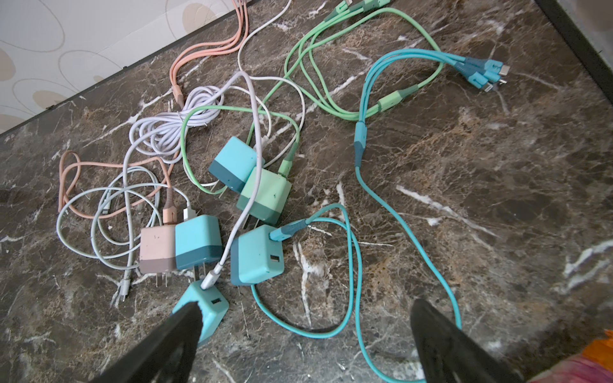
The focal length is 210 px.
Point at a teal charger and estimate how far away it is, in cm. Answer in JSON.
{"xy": [199, 248], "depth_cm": 21.6}
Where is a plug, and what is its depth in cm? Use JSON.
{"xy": [256, 253], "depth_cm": 18.6}
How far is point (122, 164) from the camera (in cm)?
30.1
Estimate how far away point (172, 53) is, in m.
0.334
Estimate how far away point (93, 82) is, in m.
0.399
